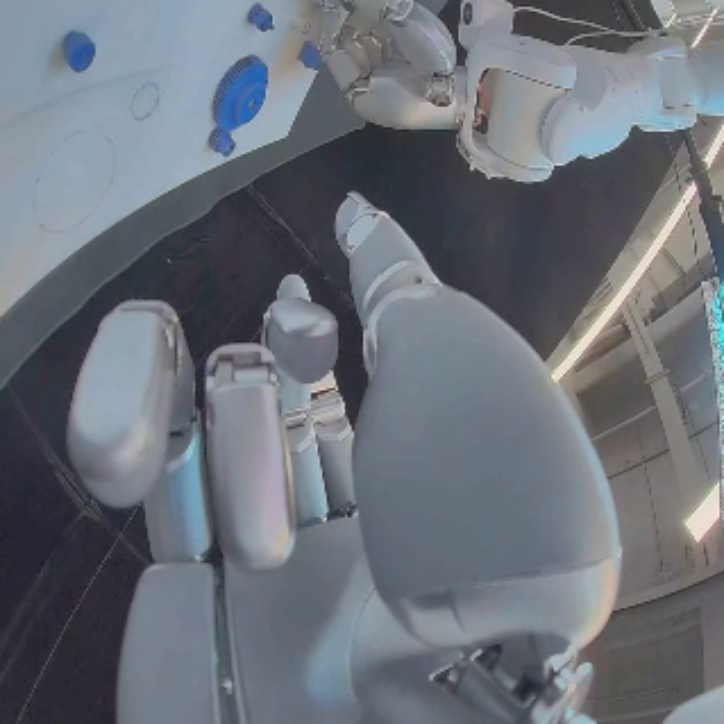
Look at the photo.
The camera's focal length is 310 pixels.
Question: Checking: how far is the spot at pixel (568,287) from my camera right now?
1) 11.8 in
2) 18.1 in
3) 43.2 in
4) 28.0 in
Answer: 3)

Question: Ranking the spot at pixel (212,46) and the spot at pixel (225,182) by distance from the camera, which comes out farther?
1) the spot at pixel (225,182)
2) the spot at pixel (212,46)
Answer: 1)

Question: Depth to the spot at pixel (570,293), please.
1) 23.0 in
2) 43.5 in
Answer: 2)

Question: Seen from the camera, which is farther off, the spot at pixel (602,441) or the spot at pixel (239,89)?
1) the spot at pixel (602,441)
2) the spot at pixel (239,89)
Answer: 1)

Question: Tell me the distance between the camera and the spot at pixel (266,130).
1) 13.2 in
2) 23.9 in
Answer: 1)

